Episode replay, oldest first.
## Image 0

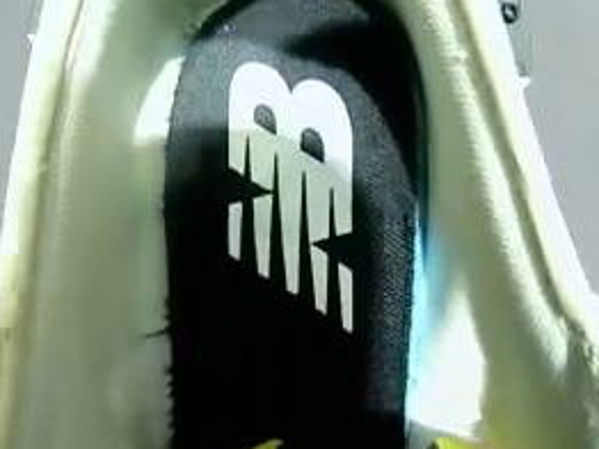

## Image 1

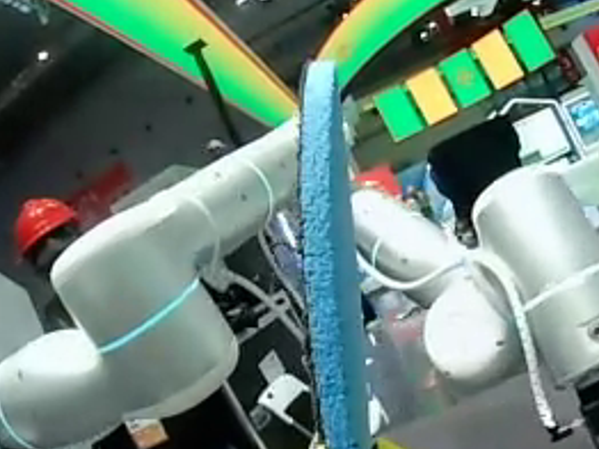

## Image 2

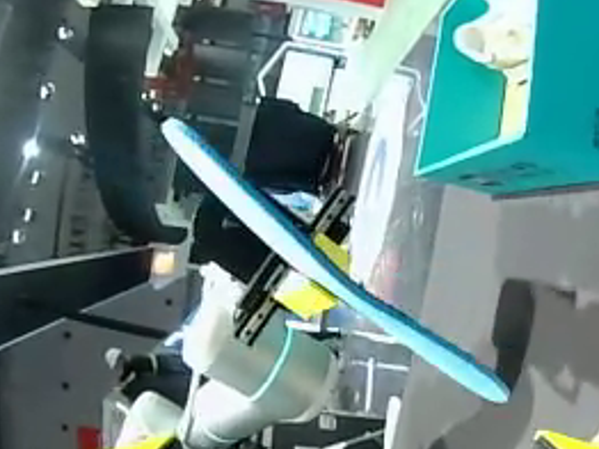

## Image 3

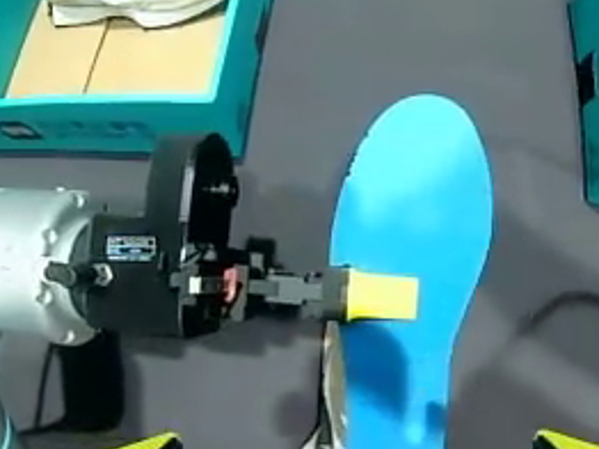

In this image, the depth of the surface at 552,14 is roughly 54.5cm.
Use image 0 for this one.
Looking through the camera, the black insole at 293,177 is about 10.5cm away.
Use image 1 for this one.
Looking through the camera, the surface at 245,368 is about 230.1cm away.
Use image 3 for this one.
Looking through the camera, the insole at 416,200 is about 26.1cm away.
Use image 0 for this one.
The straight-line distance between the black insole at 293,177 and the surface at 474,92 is 5.0cm.
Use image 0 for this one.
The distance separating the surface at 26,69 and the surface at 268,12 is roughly 9.9cm.
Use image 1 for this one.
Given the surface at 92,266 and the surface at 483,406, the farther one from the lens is the surface at 483,406.
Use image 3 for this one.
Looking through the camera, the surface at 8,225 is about 25.5cm away.
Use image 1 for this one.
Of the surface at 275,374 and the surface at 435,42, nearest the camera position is the surface at 275,374.
